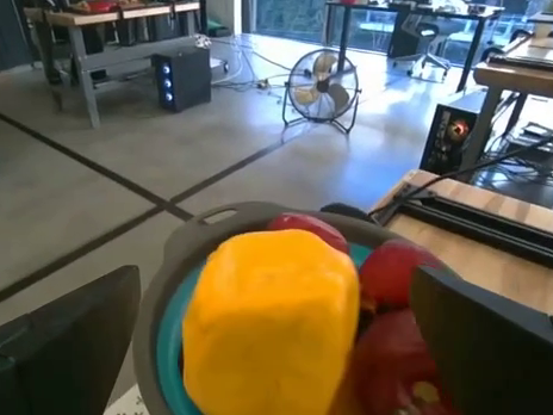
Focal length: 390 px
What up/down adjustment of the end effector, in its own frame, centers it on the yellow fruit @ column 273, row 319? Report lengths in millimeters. Down 29 millimeters
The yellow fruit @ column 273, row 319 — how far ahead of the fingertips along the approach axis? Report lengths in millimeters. 25 millimeters
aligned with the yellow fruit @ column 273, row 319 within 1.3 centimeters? No
